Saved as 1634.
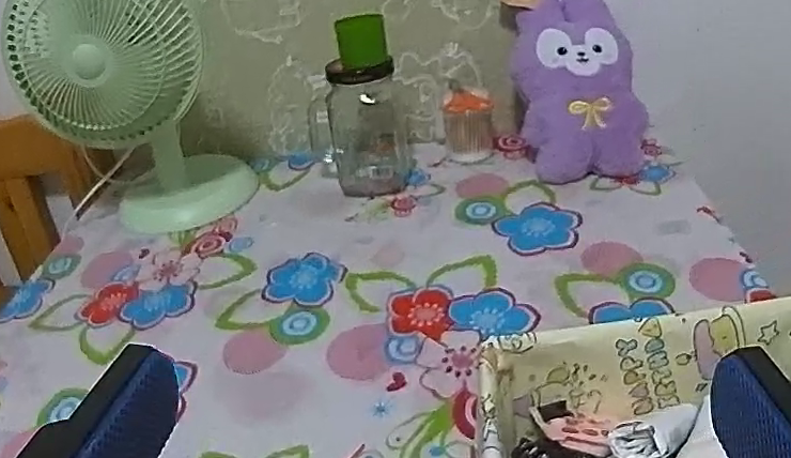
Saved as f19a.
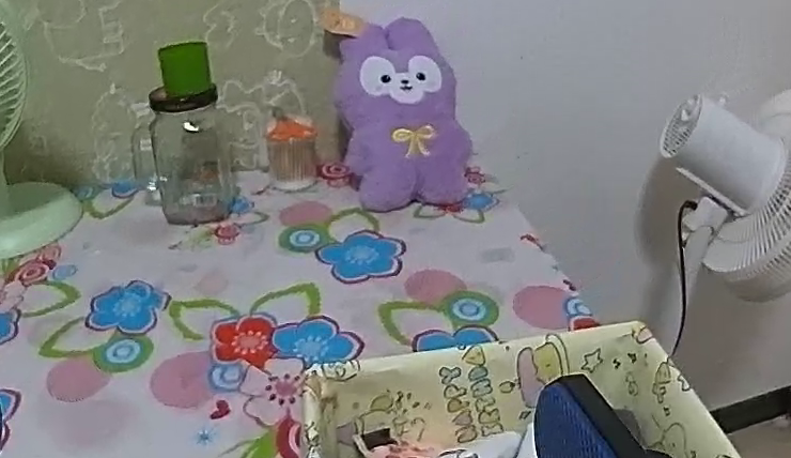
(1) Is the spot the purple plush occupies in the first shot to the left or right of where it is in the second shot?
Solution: right
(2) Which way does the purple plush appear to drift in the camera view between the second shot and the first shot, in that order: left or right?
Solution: right
